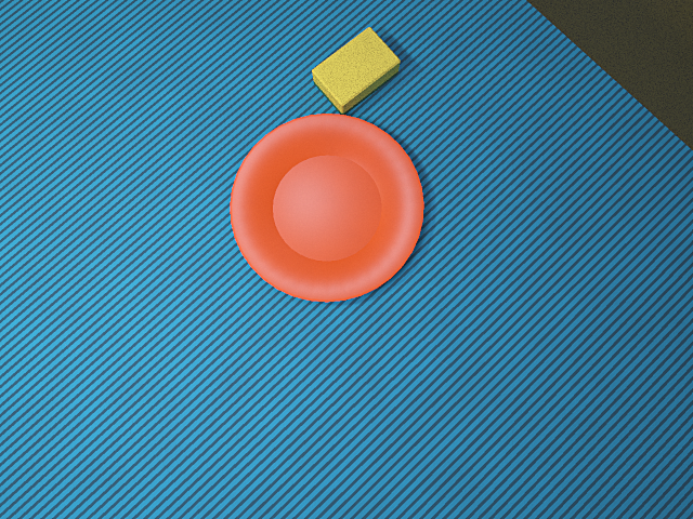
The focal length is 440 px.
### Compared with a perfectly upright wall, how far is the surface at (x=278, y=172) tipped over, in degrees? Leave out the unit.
71

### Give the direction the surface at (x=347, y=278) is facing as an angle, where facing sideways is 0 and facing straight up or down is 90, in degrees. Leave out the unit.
79

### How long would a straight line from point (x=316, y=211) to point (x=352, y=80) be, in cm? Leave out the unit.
16.3

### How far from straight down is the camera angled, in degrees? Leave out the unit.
8

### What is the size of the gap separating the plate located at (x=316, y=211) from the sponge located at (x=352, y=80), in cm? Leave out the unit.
0.5

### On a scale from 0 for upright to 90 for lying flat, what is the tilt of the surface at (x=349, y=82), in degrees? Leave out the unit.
90

